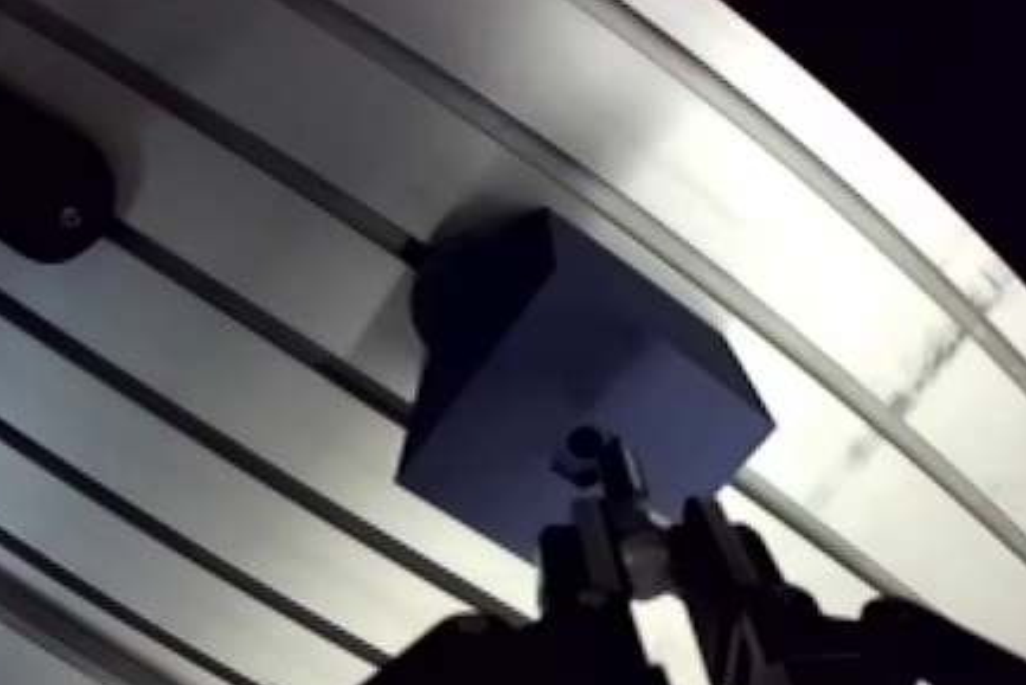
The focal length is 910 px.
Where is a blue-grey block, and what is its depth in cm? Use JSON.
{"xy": [565, 351], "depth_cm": 22.8}
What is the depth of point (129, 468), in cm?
33.0
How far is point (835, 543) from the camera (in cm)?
34.0
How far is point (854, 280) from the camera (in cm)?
28.7
